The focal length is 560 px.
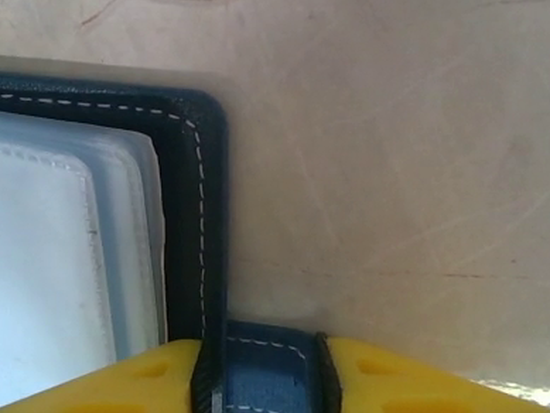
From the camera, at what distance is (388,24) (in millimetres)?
67

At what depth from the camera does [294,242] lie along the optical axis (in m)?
0.085

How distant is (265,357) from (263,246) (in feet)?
0.069

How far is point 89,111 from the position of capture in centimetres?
7.7

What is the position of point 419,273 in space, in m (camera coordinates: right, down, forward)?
(0.021, 0.010, 0.084)

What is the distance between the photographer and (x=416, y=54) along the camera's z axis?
0.068 metres

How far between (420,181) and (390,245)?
11 mm

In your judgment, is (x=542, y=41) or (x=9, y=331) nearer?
(x=542, y=41)

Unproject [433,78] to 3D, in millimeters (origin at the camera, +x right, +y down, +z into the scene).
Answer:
(20, -16, 69)

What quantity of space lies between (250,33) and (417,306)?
0.157 ft

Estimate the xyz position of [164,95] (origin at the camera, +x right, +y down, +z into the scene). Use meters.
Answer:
(-0.015, -0.015, 0.075)

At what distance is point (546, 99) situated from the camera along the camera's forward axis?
68mm

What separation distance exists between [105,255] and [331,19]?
46 millimetres

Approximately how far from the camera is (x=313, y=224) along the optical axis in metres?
0.083

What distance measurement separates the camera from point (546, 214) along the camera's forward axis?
76 millimetres

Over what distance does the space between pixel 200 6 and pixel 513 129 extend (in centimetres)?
4.3

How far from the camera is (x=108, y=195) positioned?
0.076 m

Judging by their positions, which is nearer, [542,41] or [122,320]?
[542,41]

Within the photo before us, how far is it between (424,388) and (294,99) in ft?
0.134

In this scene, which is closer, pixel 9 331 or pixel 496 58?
pixel 496 58

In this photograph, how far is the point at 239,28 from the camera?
7.0 centimetres
